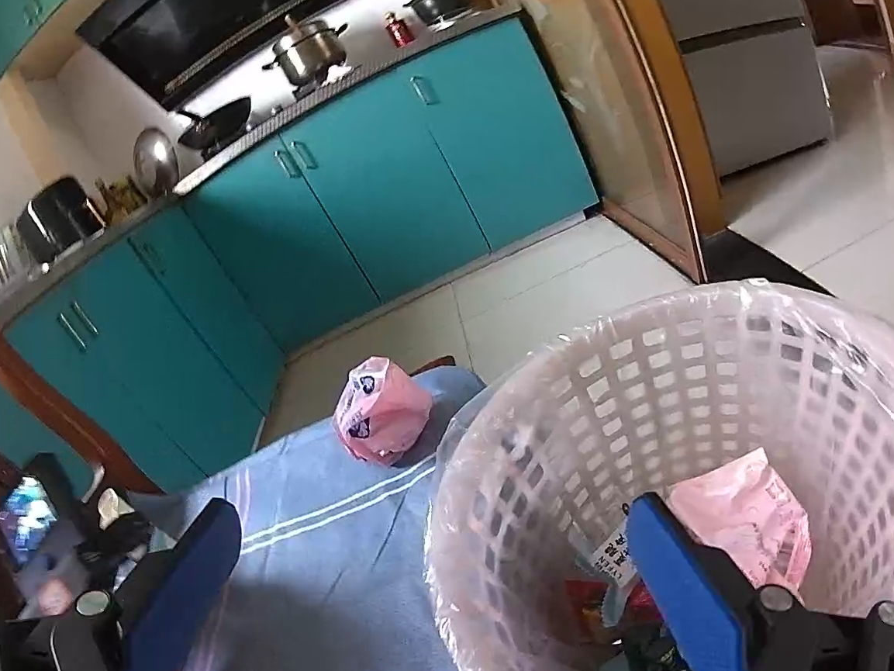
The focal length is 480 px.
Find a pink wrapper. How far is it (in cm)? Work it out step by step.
Location: (381, 413)
Edge pixels: (349, 450), (406, 375)
Size in the image = √((406 − 349)² + (450 − 375)²) = 94 px
Real size ≈ 7.0 cm
Distance from the camera = focal length × real size / size in the image = 480 × 7.0 / 94 = 35.7 cm
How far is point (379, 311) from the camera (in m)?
1.74
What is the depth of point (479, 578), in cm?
22.0
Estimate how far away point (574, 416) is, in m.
0.31
